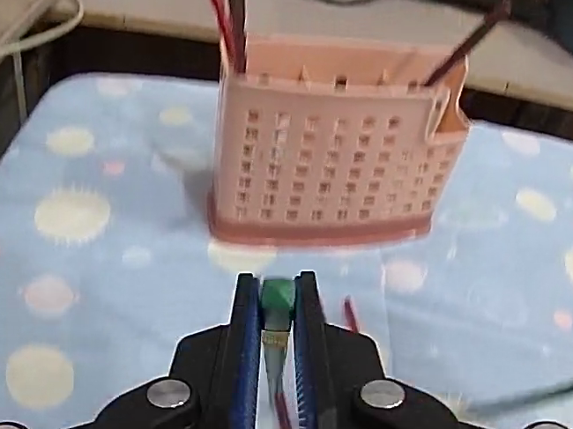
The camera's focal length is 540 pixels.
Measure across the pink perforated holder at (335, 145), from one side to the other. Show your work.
Actual span: about 15.7 cm
Edge pixels: (334, 244), (346, 42)
Span in pixels = sqrt((346 - 334)^2 + (244 - 42)^2) = 202 px
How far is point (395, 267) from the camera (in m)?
0.41
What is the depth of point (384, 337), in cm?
36.2
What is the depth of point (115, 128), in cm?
50.8
